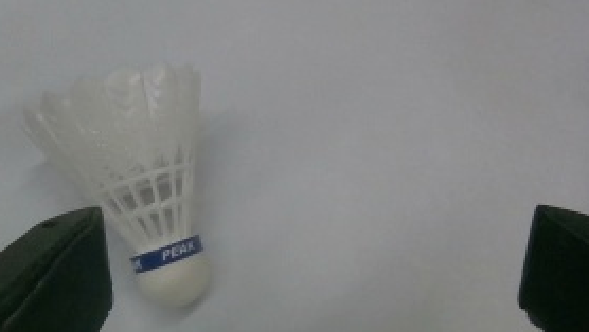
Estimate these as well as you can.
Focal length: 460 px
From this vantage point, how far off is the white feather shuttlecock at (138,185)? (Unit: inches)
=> It's about 5.9 inches away.
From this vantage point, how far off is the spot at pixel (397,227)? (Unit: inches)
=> It's about 8.4 inches away.
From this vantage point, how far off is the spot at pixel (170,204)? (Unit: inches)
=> It's about 6.1 inches away.
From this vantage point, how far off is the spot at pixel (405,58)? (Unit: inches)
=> It's about 10.1 inches away.
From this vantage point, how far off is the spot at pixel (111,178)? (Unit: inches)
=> It's about 5.8 inches away.
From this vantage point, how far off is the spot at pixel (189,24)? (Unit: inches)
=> It's about 8.9 inches away.
